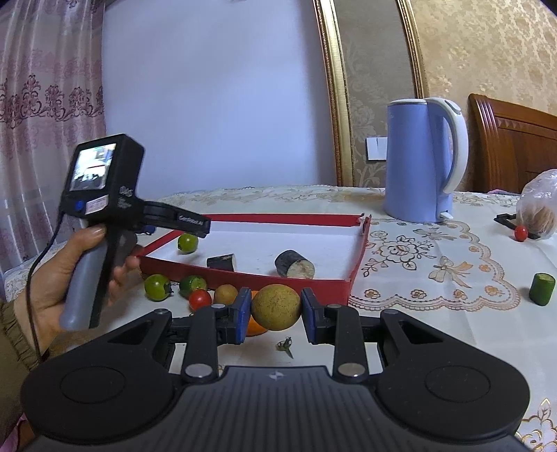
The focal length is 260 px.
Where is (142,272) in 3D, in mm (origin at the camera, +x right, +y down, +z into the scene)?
(-209, 63, 367)

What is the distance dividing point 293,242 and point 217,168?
88.1cm

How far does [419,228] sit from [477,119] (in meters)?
0.825

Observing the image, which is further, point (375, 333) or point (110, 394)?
point (375, 333)

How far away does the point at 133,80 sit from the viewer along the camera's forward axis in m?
1.071

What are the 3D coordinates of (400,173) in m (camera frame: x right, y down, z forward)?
(0.231, -0.109, 0.434)

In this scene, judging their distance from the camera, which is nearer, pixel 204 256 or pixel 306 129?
pixel 204 256

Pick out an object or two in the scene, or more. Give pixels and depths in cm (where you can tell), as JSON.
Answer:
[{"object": "red tomato", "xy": [521, 233]}, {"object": "tan round fruit", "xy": [276, 307], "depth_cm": 12.0}, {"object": "orange", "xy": [256, 328]}, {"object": "blue kettle", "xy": [423, 161], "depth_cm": 39.7}, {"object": "green cylinder", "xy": [541, 293]}, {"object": "tray", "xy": [243, 276], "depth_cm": 27.2}]

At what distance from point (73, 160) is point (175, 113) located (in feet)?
3.556

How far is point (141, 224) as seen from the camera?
0.232 metres

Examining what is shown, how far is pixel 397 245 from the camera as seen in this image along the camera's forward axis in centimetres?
35.8

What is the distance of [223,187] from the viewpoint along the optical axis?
119.9 cm

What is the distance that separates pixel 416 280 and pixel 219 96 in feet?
3.656

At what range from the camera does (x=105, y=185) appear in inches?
7.24

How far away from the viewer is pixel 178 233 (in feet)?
1.468

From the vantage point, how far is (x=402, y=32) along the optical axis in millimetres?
716

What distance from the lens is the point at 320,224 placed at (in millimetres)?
420

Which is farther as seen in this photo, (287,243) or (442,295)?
(287,243)
